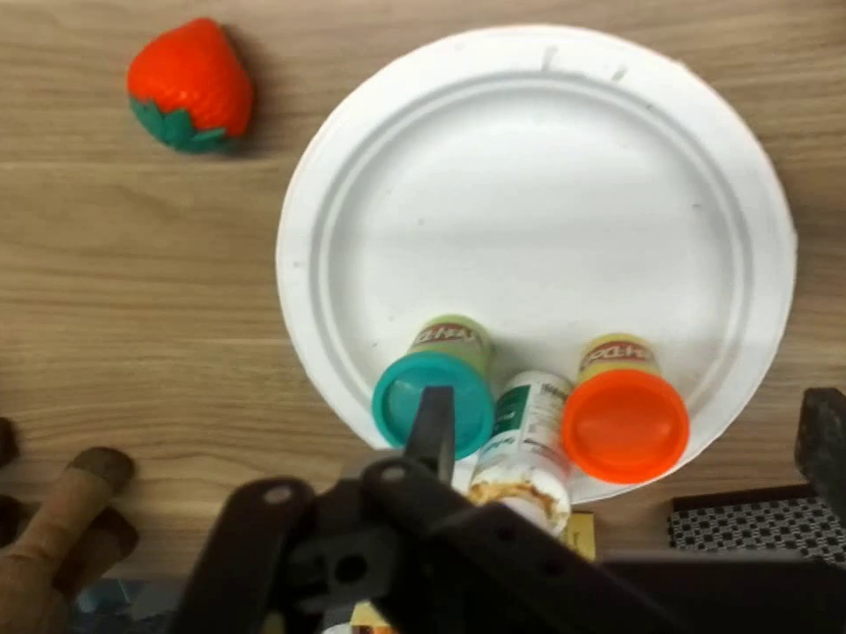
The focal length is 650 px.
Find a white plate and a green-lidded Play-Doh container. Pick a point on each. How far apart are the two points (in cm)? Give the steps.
White plate: pixel (537, 190), depth ≈ 27.3 cm
Green-lidded Play-Doh container: pixel (447, 357), depth ≈ 25.7 cm
Gap in the image plane ≈ 7.9 cm
Depth gap = 27.3 − 25.7 = 1.6 cm
Straight-line distance = √(gap in the image plane² + depth gap²) = √(7.9² + 1.6²) = 8.1 cm
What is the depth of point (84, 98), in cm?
27.8
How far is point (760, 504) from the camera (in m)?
0.32
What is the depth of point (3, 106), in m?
0.28
